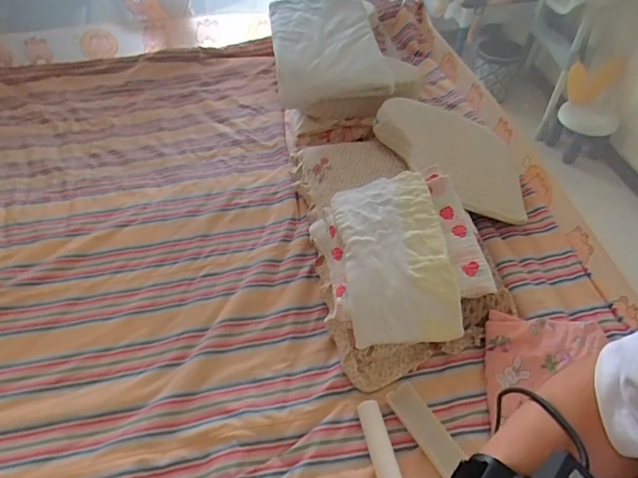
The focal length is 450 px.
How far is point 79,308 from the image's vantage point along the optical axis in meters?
1.07

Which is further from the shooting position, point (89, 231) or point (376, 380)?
point (89, 231)

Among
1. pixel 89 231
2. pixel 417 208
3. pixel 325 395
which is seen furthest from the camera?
pixel 89 231

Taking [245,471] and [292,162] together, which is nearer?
[245,471]

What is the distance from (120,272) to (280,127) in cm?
67.8

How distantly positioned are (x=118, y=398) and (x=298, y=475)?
413 mm

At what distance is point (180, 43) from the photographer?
5.655ft

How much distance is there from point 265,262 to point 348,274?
285 mm

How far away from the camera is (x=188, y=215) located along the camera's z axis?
1257 mm

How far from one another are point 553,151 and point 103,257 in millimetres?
2299

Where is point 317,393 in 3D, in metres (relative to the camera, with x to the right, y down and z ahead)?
(-0.002, 0.314, 0.911)

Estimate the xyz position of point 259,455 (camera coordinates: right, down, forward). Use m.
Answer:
(-0.110, 0.403, 0.832)

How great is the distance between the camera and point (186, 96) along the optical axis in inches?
63.87

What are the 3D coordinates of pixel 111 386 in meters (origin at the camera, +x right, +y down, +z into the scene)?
(-0.437, 0.312, 0.944)

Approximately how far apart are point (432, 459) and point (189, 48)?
1.62 metres

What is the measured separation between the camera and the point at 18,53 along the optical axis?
1657mm

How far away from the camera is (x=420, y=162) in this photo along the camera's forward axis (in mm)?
1212

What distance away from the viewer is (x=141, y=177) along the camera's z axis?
1360 mm

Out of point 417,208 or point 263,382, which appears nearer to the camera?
point 263,382

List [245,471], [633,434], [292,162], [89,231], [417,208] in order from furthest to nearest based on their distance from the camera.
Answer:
[292,162] → [89,231] → [417,208] → [245,471] → [633,434]

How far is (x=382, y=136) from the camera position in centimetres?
124.9

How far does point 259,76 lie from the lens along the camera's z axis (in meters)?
1.74

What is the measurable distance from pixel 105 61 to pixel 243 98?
22.65 inches
